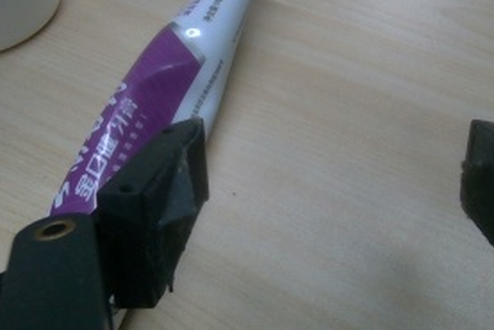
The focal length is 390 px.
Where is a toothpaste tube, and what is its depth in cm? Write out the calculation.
Position in the image: (170, 91)
Endpoints: (135, 61), (214, 117)
Size in pixels = √((214 − 135)² + (117 − 61)²) = 97 px
Real size ≈ 3.6 cm
Distance from the camera = focal length × real size / size in pixels = 390 × 3.6 / 97 = 14.5 cm
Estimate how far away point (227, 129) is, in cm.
16.2
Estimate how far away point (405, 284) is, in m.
0.128
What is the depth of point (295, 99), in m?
0.170
